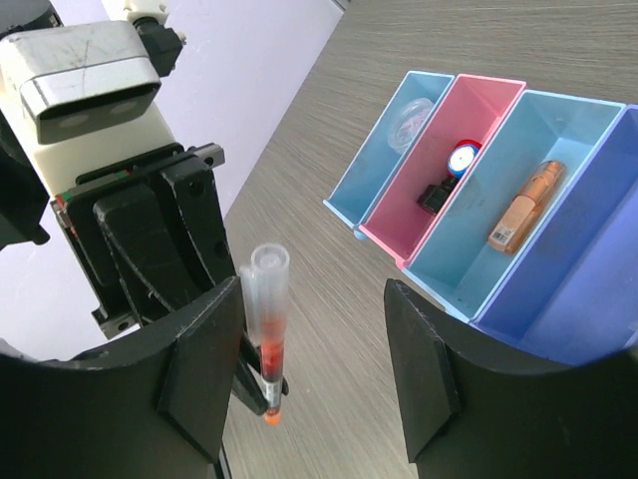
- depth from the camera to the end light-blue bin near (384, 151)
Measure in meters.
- Approx. 0.432m.
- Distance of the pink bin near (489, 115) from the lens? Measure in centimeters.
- Approx. 37.7cm.
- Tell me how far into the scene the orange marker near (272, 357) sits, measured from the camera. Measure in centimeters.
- Approx. 16.1cm.
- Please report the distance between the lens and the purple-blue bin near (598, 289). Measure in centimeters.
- Approx. 26.9cm.
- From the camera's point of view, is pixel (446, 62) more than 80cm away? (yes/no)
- No.
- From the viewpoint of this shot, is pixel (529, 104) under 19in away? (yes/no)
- Yes.
